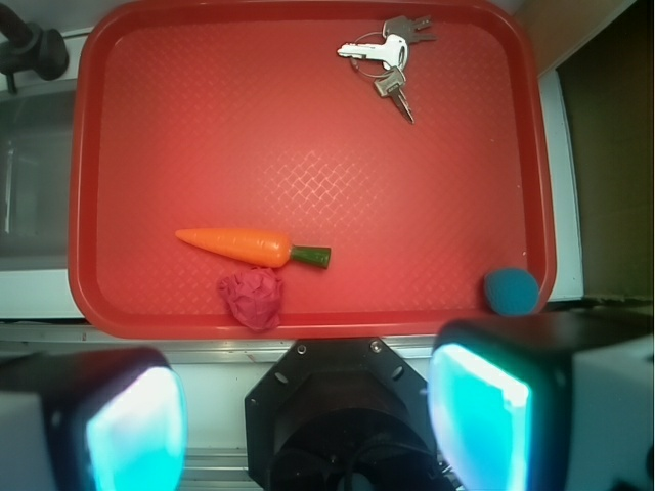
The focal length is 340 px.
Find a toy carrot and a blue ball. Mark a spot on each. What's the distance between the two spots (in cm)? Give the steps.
Toy carrot: pixel (250, 247), depth ≈ 26.4 cm
Blue ball: pixel (510, 289), depth ≈ 26.1 cm
Gap across the image ≈ 20.8 cm
Depth gap = 26.4 - 26.1 = 0.3 cm
Distance = sqrt(gap across the image^2 + depth gap^2) = sqrt(20.8^2 + 0.3^2) = 20.8 cm
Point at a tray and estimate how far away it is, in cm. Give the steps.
Position in the image: (307, 123)
Edges: (72, 169), (548, 169)
Size in pixels = 548 - 72 = 476 px
Actual size ≈ 41.0 cm
Depth = focal length * actual size / size in pixels = 340 * 41.0 / 476 = 29.3 cm
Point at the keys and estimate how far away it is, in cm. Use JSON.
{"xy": [383, 57], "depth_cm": 29.2}
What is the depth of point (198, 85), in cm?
29.3
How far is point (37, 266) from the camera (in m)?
0.28
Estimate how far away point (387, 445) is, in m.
0.18
